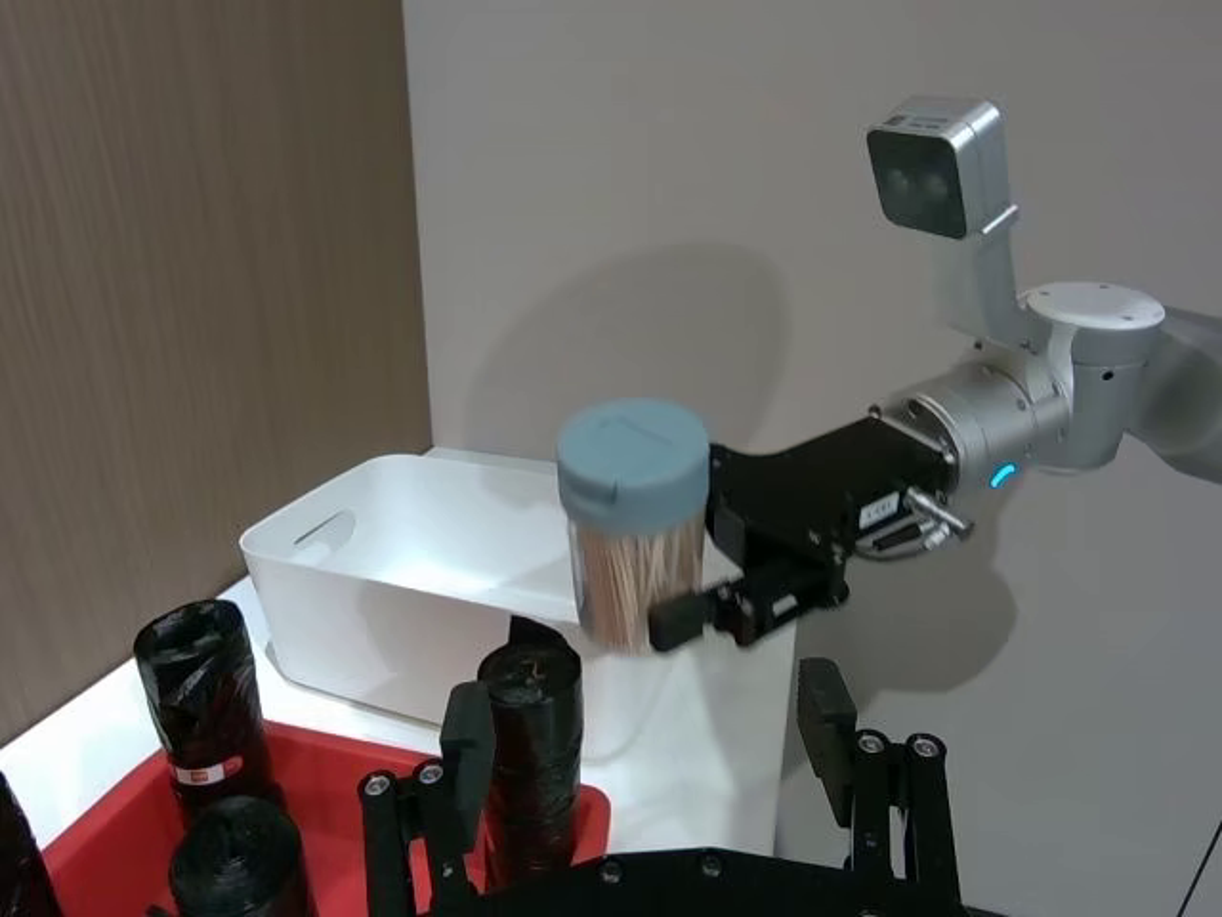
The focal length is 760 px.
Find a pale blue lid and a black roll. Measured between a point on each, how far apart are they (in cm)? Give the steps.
Pale blue lid: pixel (631, 457), depth ≈ 24.4 cm
Black roll: pixel (235, 868), depth ≈ 22.6 cm
Offset in the image plane ≈ 17.3 cm
Depth offset = 24.4 − 22.6 = 1.8 cm
Straight-line distance = √(offset in the image plane² + depth offset²) = √(17.3² + 1.8²) = 17.4 cm
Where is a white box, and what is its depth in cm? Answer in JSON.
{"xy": [350, 602], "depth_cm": 48.7}
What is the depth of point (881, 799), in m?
0.147
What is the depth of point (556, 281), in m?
0.882
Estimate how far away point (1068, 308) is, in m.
0.339
